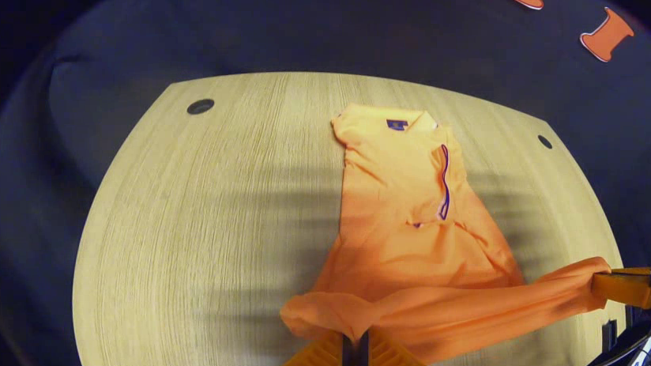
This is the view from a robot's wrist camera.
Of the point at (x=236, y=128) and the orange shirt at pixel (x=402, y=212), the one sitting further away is the point at (x=236, y=128).
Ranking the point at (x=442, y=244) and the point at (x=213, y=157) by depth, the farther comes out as the point at (x=213, y=157).
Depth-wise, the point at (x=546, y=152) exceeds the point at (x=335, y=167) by 10.3 cm.
